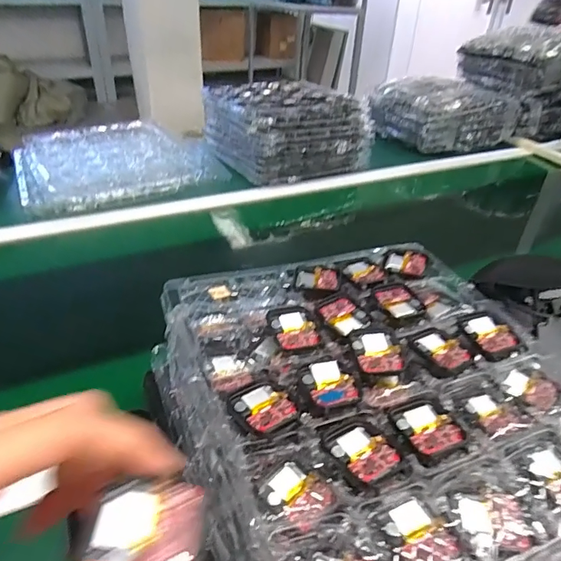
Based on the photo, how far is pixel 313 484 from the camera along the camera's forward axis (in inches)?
10.51

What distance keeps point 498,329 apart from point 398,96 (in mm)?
868

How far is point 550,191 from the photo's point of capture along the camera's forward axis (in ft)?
4.147

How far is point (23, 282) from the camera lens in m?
0.606

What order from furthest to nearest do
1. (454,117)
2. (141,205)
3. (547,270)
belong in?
1. (454,117)
2. (141,205)
3. (547,270)

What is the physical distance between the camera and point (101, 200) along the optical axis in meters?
0.765

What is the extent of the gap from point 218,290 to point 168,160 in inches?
20.76

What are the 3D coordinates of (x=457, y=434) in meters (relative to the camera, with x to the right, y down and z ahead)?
(0.109, 0.095, 0.280)

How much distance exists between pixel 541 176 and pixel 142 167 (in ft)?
3.481

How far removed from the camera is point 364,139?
0.939 m

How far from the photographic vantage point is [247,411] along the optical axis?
0.286 m

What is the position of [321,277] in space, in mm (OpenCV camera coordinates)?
(37, -3, 416)

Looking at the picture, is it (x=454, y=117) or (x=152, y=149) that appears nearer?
(x=152, y=149)

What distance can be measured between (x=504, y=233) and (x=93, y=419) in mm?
1401

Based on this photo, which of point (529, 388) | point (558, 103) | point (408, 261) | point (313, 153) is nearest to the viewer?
point (529, 388)

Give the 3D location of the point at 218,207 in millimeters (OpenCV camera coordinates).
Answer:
(-115, -137, 852)

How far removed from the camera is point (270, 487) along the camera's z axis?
0.857 feet

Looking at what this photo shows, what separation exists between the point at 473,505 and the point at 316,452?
0.094m

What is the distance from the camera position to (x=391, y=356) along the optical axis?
0.337 meters

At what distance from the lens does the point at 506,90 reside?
115.1 cm

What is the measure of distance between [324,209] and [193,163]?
0.296m

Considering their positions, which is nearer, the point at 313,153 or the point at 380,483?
the point at 380,483

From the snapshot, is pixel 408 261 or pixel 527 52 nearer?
pixel 408 261
